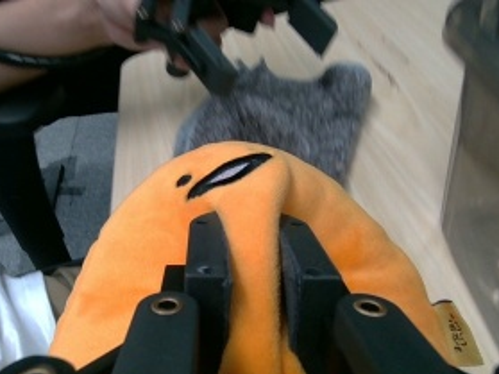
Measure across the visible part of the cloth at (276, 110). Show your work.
True span ~ 12.2 cm
Endpoints: (208, 99), (359, 125)
Apparent span = sqrt((359 - 208)**2 + (125 - 99)**2) = 153 px
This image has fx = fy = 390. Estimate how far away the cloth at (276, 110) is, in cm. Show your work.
Depth = focal length * true span / apparent span = 390 * 12.2 / 153 = 31.1 cm
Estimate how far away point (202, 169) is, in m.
0.13
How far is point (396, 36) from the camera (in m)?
0.40
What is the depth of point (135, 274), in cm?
10.2
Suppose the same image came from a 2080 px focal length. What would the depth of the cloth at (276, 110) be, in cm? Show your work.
Depth = focal length * true span / apparent span = 2080 * 12.2 / 153 = 165.9 cm
